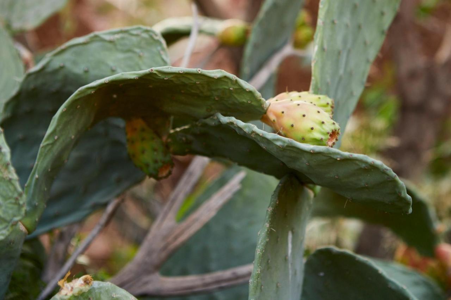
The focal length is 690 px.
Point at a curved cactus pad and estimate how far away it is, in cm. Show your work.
Pixel: (296, 160)
Edge pixels: (175, 129), (410, 198)
Size in the image = sqrt((410 - 175)^2 + (198 - 129)^2) = 245 px
True size ≈ 21.7 cm
Depth = focal length * true size / size in the image = 690 * 21.7 / 245 = 61.1 cm
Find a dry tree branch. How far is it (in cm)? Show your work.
Pixel: (173, 240)
Edge pixels: (146, 293), (239, 172)
Size in the image = sqrt((239 - 146)^2 + (293 - 172)^2) = 153 px
True size ≈ 19.2 cm
Depth = focal length * true size / size in the image = 690 * 19.2 / 153 = 86.6 cm
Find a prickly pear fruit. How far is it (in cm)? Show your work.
Pixel: (302, 122)
Edge pixels: (267, 110), (338, 134)
Size in the image = sqrt((338 - 267)^2 + (134 - 110)^2) = 75 px
True size ≈ 6.9 cm
Depth = focal length * true size / size in the image = 690 * 6.9 / 75 = 63.5 cm
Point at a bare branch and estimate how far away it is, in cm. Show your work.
Pixel: (192, 282)
Edge pixels: (133, 289), (249, 275)
Size in the image = sqrt((249 - 133)^2 + (289 - 275)^2) = 117 px
True size ≈ 14.2 cm
Depth = focal length * true size / size in the image = 690 * 14.2 / 117 = 83.7 cm
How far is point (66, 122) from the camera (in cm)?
63.8
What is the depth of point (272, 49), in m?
1.02
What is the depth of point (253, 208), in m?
0.99
